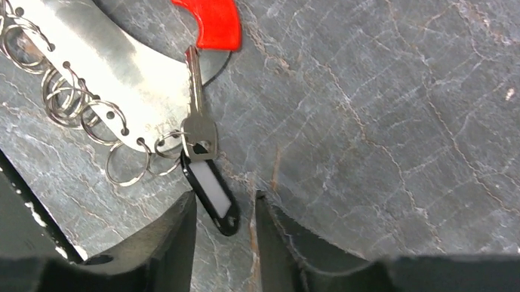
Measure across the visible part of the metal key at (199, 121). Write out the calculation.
Real size ≈ 4.5 cm
Endpoints: (199, 66), (199, 161)
Size in the image = 161 − 66 = 95 px
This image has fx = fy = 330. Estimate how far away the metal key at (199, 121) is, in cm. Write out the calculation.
Distance = focal length × real size ÷ size in the image = 330 × 4.5 ÷ 95 = 15.6 cm
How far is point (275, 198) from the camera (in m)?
0.164
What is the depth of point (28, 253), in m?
0.172
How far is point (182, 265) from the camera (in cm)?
10.5
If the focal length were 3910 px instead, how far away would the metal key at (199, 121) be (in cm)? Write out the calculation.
Distance = focal length × real size ÷ size in the image = 3910 × 4.5 ÷ 95 = 185.2 cm
